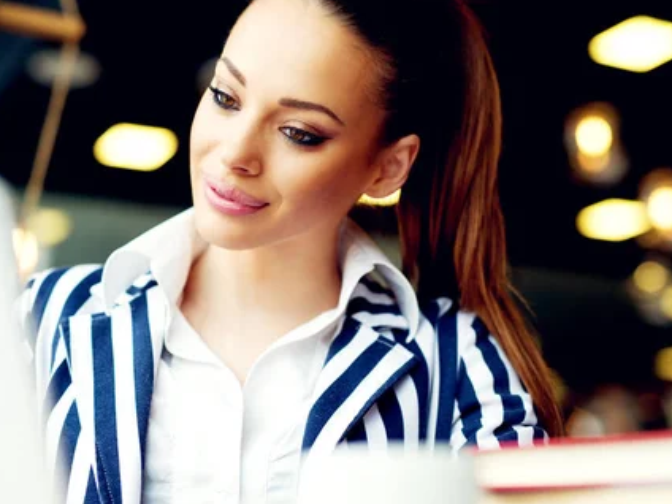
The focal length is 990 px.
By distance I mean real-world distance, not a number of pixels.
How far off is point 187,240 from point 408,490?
0.93 metres

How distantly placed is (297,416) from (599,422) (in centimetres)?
650

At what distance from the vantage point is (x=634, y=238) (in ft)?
26.7

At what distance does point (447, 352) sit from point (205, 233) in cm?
35

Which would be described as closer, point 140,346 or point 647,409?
point 140,346

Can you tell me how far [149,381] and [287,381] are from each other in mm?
180

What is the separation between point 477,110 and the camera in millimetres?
1420

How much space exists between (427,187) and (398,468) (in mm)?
1008

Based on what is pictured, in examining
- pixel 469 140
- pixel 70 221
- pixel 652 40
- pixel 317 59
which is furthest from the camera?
pixel 70 221

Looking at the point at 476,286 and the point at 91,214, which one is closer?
the point at 476,286

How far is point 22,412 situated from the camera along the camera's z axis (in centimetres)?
36

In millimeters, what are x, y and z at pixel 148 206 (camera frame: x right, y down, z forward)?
(-1312, -316, 6882)

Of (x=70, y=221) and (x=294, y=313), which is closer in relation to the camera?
(x=294, y=313)

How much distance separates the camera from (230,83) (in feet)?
3.88

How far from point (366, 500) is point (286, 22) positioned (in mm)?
854

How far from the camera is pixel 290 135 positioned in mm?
1173

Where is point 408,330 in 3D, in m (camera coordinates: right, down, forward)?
(0.10, 0.11, 1.32)

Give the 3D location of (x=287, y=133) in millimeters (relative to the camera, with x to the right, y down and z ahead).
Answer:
(-57, -140, 1171)

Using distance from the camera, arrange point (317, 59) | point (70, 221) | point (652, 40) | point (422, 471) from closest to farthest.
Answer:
point (422, 471) → point (317, 59) → point (652, 40) → point (70, 221)

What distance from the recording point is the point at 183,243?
134 cm

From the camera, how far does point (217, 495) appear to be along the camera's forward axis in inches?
45.7

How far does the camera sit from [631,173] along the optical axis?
632 cm

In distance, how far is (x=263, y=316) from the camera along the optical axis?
131 centimetres
